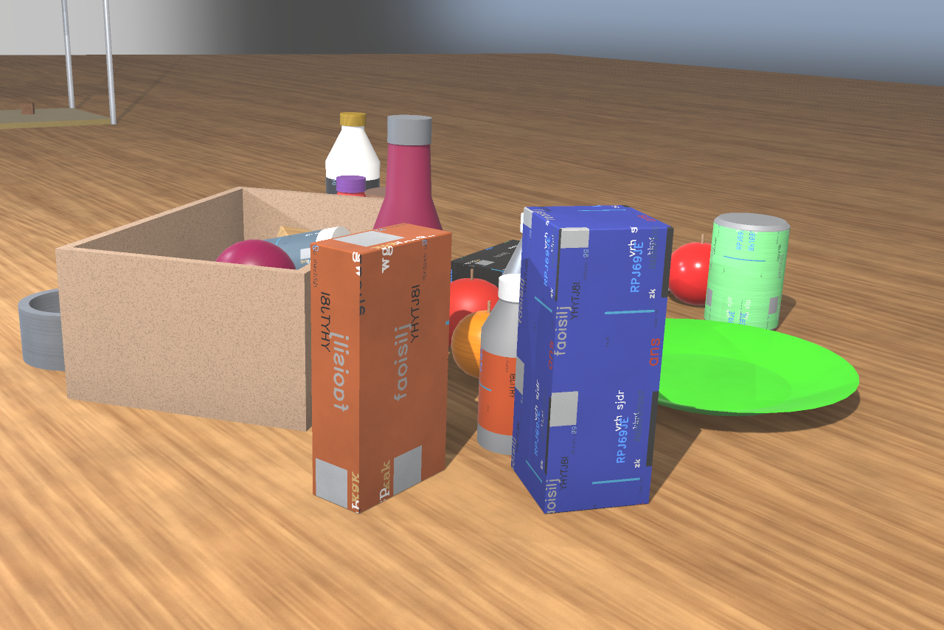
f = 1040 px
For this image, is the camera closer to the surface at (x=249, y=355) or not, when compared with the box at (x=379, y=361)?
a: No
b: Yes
a
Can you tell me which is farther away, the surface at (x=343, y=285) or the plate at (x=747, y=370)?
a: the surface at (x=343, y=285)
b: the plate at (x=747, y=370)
b
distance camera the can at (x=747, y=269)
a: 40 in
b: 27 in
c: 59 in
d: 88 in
a
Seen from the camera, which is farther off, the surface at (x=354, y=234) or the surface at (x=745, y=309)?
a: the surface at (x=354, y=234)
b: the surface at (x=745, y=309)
b
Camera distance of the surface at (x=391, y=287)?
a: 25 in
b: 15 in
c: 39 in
a
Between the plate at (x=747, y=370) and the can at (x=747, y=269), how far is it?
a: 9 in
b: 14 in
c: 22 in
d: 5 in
d
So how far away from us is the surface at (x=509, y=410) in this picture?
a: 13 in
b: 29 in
b
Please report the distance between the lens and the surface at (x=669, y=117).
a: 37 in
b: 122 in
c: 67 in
b
